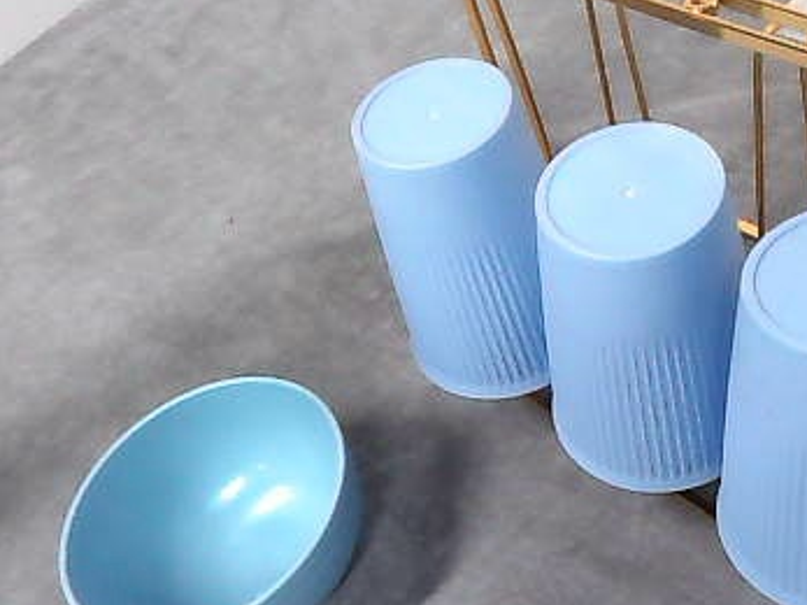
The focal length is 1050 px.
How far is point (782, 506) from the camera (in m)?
0.293
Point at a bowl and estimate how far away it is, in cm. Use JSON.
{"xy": [210, 515], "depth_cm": 45.3}
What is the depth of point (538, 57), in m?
0.601
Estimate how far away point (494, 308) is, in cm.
37.2
